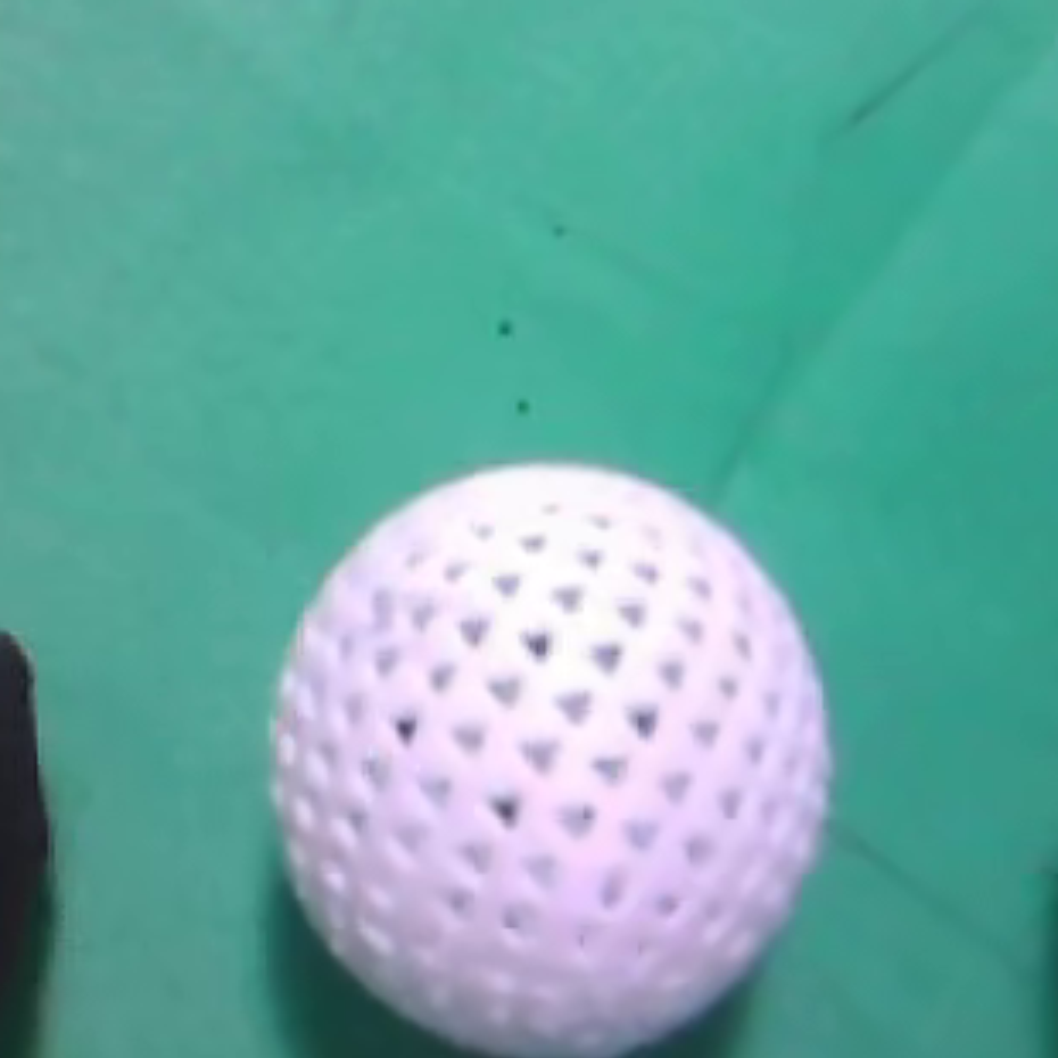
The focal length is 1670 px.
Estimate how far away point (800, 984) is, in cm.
14.8
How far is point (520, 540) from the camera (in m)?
0.113
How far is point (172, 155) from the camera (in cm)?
14.9
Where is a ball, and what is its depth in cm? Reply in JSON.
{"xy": [554, 762], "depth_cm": 10.7}
